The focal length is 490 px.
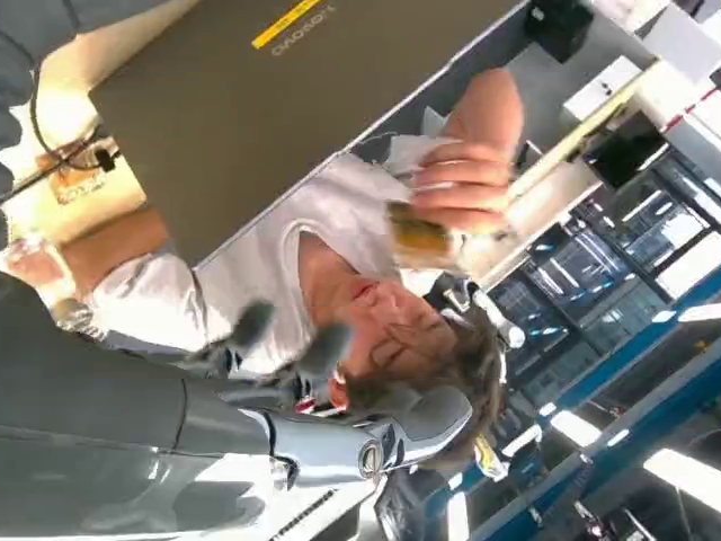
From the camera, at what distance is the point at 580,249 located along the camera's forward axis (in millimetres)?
4998

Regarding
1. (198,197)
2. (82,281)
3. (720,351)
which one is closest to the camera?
(198,197)

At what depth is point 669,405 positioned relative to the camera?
10.574 feet

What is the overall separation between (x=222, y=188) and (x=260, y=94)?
0.086 metres

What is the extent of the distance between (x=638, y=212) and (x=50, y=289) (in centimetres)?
531.0

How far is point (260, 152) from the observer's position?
1.155 feet

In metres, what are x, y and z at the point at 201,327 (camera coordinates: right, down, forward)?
(-0.210, 0.075, 0.629)

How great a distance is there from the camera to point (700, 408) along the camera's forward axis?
10.792 ft

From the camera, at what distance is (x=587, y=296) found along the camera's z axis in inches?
193.18

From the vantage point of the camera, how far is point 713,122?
442.9cm

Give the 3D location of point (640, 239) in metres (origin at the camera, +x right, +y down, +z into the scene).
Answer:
(2.699, -0.299, 4.818)

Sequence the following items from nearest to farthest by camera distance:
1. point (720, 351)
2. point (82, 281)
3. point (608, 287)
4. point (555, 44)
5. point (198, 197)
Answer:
point (198, 197) → point (82, 281) → point (555, 44) → point (720, 351) → point (608, 287)

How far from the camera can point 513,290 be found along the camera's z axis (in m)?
5.159

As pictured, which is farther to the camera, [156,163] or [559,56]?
[559,56]

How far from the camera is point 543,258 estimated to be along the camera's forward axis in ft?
16.708

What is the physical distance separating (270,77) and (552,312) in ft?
16.625

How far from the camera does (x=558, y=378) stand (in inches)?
191.21

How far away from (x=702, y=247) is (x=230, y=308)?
5.173m

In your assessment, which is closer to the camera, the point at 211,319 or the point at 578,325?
the point at 211,319

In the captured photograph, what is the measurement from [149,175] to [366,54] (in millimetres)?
191

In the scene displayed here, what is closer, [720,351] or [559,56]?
[559,56]

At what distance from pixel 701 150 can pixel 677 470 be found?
3215mm

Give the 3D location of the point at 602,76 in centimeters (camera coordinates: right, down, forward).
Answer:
(114.9, -92.8, 237.2)
